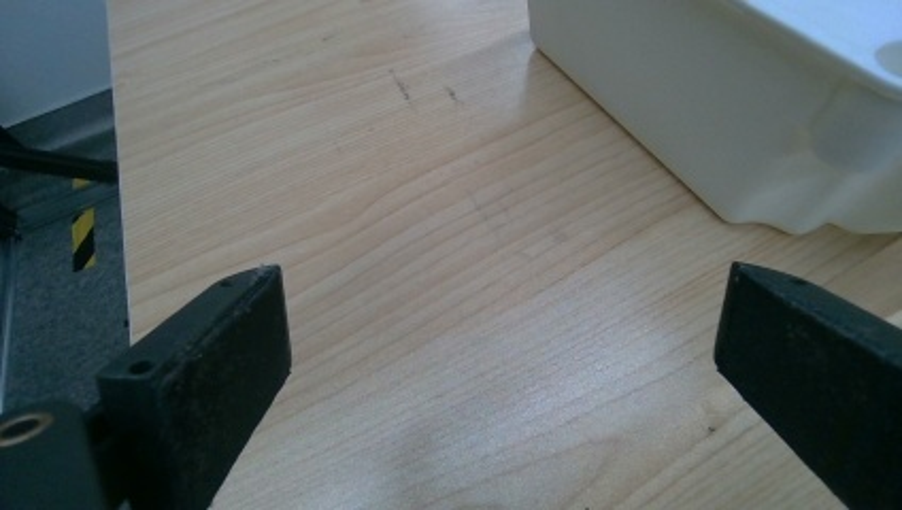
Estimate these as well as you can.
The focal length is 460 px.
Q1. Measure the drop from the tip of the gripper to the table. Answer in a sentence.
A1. The drop is 53 millimetres.

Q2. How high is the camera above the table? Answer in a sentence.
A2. It's 154 millimetres up.

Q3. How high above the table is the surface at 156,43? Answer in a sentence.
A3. It's 0 millimetres up.

